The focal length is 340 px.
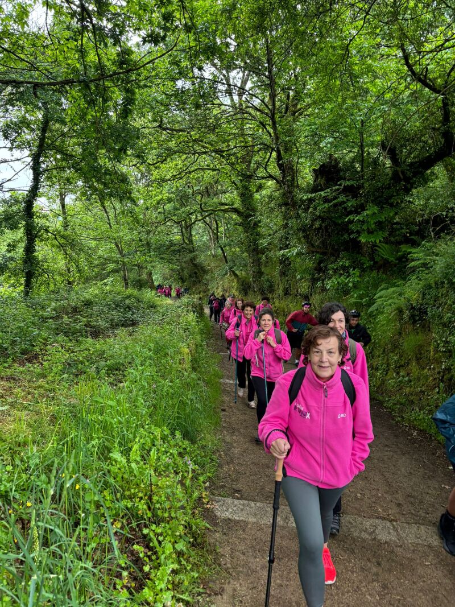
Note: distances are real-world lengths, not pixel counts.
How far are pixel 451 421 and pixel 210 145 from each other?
39.2 ft

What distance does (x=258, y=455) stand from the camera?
17.2ft

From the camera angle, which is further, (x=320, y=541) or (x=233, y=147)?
(x=233, y=147)

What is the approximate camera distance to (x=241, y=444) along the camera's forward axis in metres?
5.54

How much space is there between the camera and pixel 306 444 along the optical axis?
8.18ft

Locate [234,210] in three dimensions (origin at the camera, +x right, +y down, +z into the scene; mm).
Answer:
(338, -4815, 17672)

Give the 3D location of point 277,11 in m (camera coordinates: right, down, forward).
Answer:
(0.81, -4.70, 5.52)

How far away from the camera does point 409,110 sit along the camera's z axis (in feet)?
28.3

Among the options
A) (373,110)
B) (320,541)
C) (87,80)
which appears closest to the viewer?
(320,541)

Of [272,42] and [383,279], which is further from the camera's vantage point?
[383,279]

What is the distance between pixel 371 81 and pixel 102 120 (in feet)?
23.9

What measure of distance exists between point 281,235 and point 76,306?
816 centimetres

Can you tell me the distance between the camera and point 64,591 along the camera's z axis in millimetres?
1822

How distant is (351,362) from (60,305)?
9408mm

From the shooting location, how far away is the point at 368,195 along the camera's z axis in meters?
9.44

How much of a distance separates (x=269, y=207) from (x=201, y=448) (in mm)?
12221

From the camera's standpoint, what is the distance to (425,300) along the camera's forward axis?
707 cm

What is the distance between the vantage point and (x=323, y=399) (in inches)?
97.3

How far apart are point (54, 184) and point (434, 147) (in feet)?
40.2

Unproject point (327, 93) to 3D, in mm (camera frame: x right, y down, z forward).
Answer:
(2525, -5293, 8609)

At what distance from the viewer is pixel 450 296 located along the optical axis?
6309 mm

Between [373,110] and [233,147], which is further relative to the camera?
[233,147]

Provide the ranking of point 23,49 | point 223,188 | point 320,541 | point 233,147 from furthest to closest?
point 223,188, point 233,147, point 23,49, point 320,541
